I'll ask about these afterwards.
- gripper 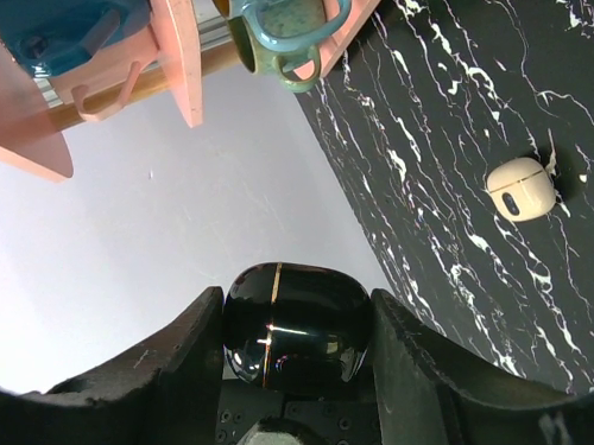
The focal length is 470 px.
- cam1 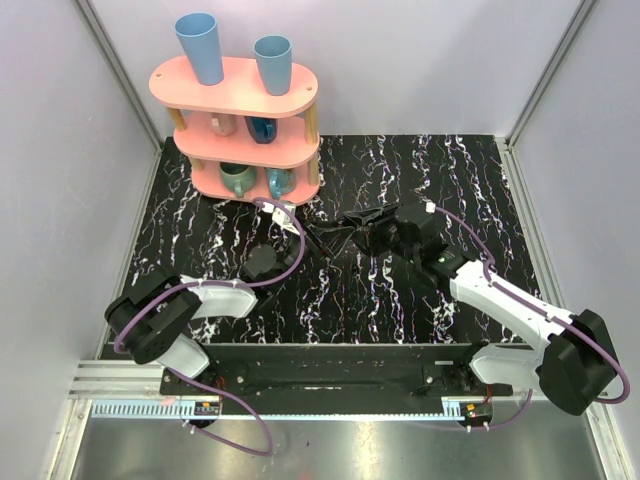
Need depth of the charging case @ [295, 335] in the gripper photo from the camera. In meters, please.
~0.128m
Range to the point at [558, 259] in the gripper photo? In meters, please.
~0.351m
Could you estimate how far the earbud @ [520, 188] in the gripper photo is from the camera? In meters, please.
~0.324m
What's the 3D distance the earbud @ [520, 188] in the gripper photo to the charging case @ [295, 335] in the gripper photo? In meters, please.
~0.257m
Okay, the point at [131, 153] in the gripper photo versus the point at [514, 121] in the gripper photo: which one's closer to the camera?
The point at [514, 121] in the gripper photo
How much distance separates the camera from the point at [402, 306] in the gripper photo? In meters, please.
~0.122m
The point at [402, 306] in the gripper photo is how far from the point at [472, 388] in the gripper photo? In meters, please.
~0.053m
